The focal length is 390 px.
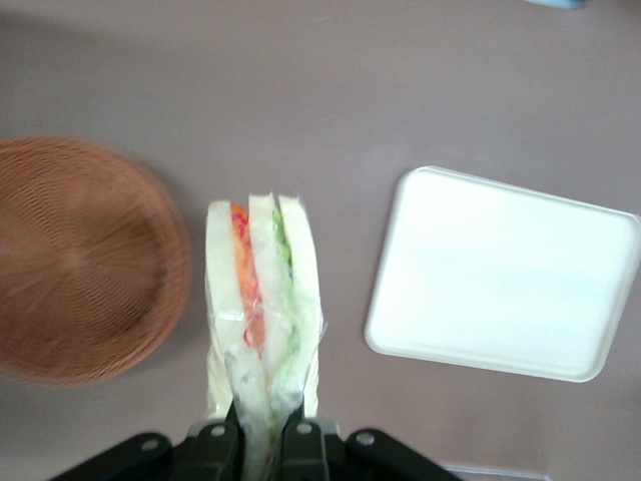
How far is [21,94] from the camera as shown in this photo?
1.531 feet

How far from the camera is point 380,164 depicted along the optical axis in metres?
0.523

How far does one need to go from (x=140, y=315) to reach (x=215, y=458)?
456mm

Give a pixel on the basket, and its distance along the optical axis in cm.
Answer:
(86, 261), 48.9 cm

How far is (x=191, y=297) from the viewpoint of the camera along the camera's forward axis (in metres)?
0.520

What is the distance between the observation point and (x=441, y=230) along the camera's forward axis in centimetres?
54.3

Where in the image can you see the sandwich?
[262, 312]

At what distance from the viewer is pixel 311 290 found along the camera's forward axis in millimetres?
148

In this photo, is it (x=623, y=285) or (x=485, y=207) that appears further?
(x=623, y=285)

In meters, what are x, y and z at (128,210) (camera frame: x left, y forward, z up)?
(0.243, 0.483, 0.043)

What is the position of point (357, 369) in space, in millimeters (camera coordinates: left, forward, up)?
(-49, 560, -178)

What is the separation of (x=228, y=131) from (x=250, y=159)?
4.4 cm

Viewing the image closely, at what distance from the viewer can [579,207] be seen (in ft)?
1.842

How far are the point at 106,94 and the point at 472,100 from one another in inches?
18.56

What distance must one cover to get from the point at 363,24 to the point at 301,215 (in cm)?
43.0

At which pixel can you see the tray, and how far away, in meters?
(505, 276), 0.563 meters

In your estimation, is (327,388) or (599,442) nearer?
(327,388)

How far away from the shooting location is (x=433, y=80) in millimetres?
515

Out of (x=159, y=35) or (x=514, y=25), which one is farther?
(x=514, y=25)

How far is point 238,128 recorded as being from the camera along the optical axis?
49.8 centimetres
